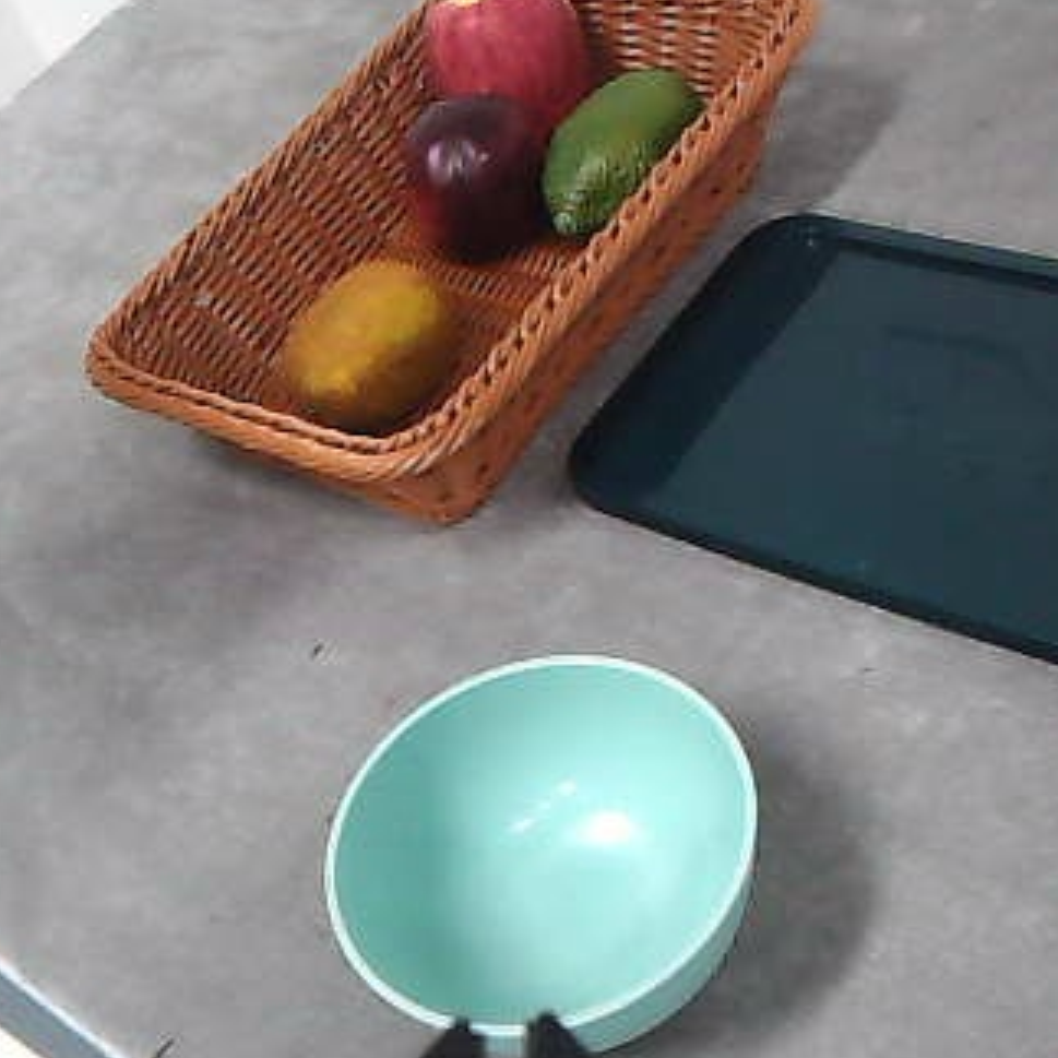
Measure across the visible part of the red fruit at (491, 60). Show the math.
Actual size ~ 6.7 cm
Opposite edges: (429, 78), (580, 35)
Size in the image = sqrt((580 - 429)**2 + (78 - 35)**2) = 157 px
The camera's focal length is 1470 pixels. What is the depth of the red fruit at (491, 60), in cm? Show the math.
Depth = focal length * actual size / size in the image = 1470 * 6.7 / 157 = 62.7 cm
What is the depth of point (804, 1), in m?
0.586
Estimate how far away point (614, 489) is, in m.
0.541
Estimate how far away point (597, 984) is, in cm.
41.8
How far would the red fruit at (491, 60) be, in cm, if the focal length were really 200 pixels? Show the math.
Depth = focal length * actual size / size in the image = 200 * 6.7 / 157 = 8.5 cm
